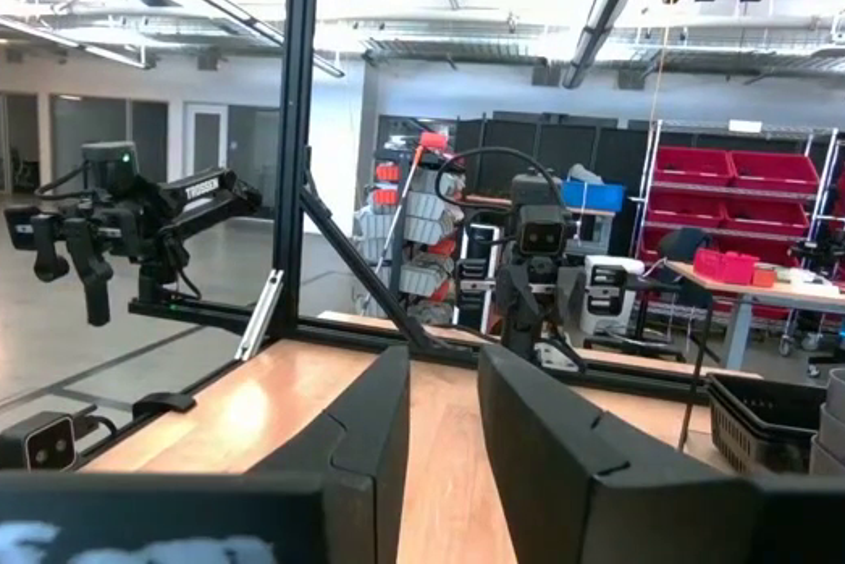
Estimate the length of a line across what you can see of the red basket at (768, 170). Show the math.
True size: about 53.4 cm
Edge pixels: (736, 170), (817, 174)
Apparent size = sqrt((817 - 736)^2 + (174 - 170)^2) = 81 px
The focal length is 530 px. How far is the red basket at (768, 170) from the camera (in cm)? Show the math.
Depth = focal length * true size / apparent size = 530 * 53.4 / 81 = 349.4 cm
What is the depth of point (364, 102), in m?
4.783
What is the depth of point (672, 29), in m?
4.168
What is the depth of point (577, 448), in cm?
6.4
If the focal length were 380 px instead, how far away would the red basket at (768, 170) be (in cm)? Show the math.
Depth = focal length * true size / apparent size = 380 * 53.4 / 81 = 250.5 cm
